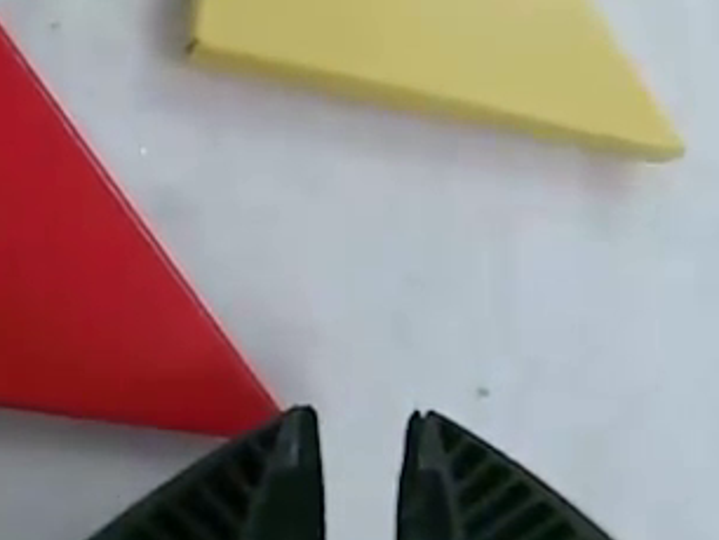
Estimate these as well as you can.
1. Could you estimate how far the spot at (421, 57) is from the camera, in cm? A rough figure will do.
14cm.
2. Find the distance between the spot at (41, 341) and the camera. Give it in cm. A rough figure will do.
13cm.
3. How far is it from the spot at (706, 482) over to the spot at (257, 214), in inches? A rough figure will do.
3in.
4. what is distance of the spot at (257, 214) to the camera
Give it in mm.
145mm.
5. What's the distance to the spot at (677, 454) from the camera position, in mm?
158mm.
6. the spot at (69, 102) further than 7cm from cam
Yes.
